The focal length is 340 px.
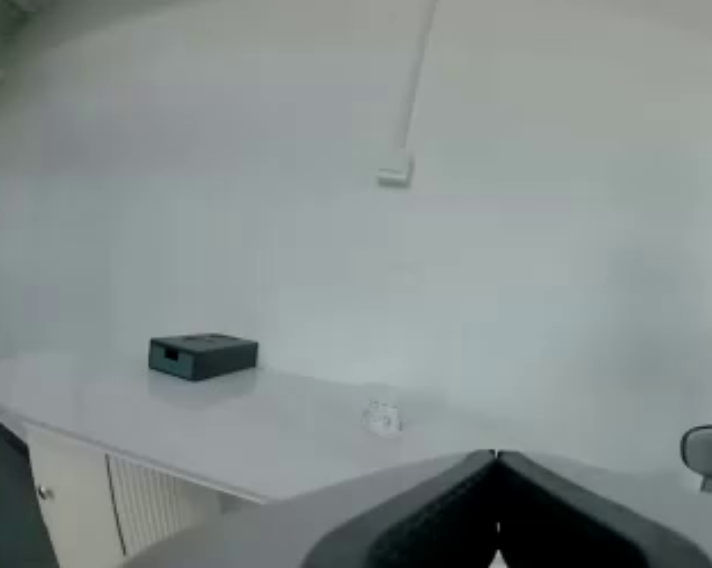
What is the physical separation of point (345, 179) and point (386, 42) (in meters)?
0.481

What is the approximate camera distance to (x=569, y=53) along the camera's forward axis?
0.802 meters

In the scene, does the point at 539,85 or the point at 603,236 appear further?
the point at 539,85

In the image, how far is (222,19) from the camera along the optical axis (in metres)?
1.230

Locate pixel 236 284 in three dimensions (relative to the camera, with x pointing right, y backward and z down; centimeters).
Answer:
(-34.4, -104.6, 0.0)

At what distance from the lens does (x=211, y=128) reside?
45.16 inches

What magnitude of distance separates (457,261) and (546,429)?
0.499 metres

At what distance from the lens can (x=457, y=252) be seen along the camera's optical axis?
0.852 m

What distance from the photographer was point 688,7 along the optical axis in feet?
2.187

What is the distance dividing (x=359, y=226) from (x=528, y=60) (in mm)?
715

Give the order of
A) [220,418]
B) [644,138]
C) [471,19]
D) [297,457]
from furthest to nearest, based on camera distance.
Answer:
[471,19] → [644,138] → [220,418] → [297,457]

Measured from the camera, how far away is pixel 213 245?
1.086m

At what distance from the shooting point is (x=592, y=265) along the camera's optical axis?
735mm

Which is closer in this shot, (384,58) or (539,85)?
(539,85)

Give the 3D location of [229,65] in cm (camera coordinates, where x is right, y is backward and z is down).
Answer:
(-49.4, -116.9, -75.0)

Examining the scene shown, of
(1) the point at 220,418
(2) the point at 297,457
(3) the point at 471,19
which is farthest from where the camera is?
(3) the point at 471,19

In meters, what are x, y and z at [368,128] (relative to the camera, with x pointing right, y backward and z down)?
(0.016, -0.966, -0.440)

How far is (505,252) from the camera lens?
2.666ft

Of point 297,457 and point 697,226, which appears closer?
point 297,457

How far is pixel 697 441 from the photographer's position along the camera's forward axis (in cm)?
10.0

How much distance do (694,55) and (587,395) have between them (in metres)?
1.233

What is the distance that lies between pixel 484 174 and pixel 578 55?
0.528m

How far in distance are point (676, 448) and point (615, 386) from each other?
28.3 centimetres
